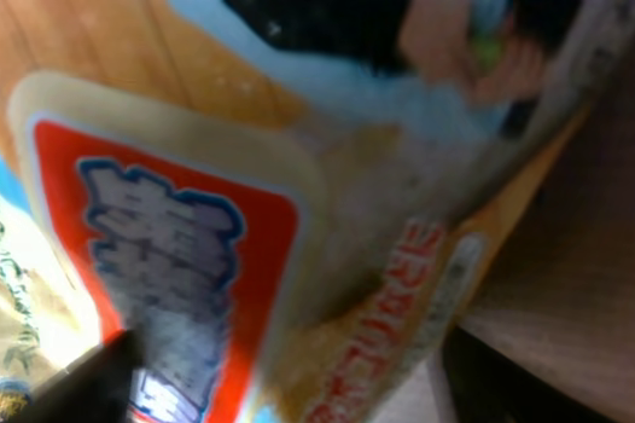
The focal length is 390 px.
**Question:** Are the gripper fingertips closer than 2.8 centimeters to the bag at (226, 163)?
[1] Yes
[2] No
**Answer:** 2

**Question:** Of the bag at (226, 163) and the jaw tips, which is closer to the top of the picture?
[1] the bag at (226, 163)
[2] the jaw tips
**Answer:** 1

